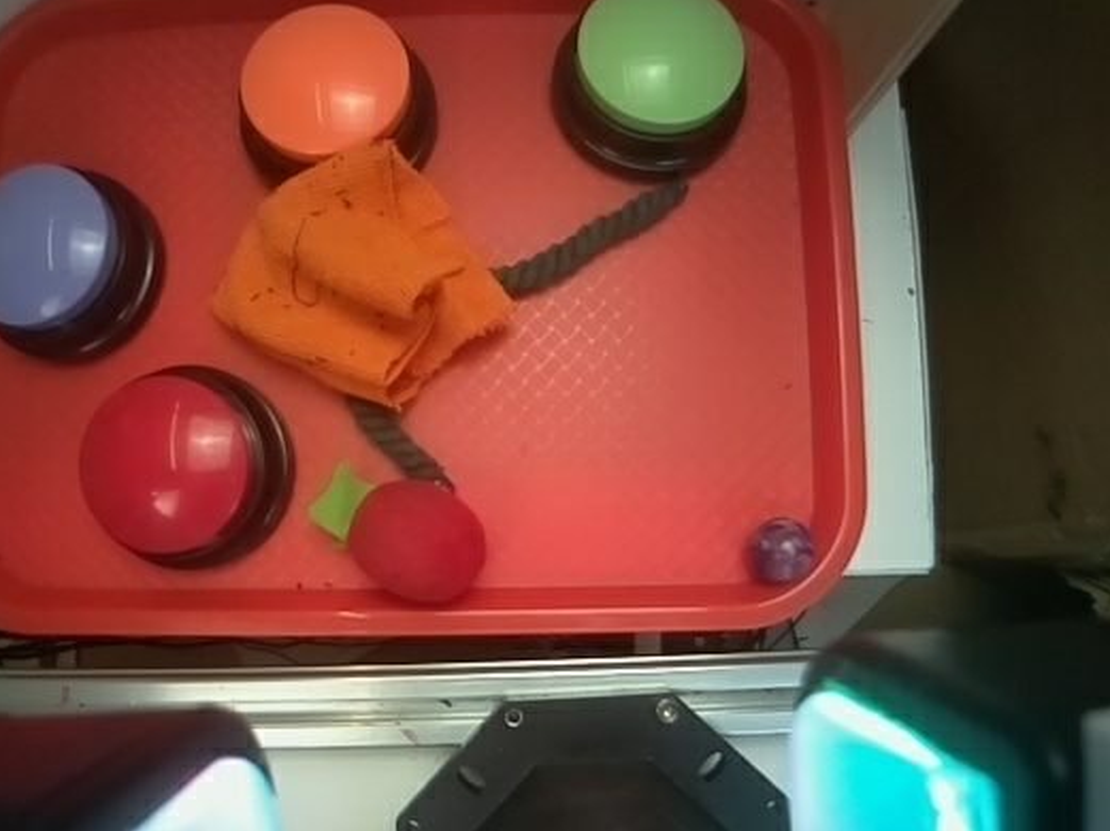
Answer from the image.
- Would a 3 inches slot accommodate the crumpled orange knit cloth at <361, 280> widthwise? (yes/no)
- No
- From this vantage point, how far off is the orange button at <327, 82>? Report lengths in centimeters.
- Approx. 28.0 centimeters
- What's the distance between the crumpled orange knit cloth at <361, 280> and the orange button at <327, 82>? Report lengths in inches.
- Approx. 4.0 inches
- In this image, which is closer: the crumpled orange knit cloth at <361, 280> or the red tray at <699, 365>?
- The crumpled orange knit cloth
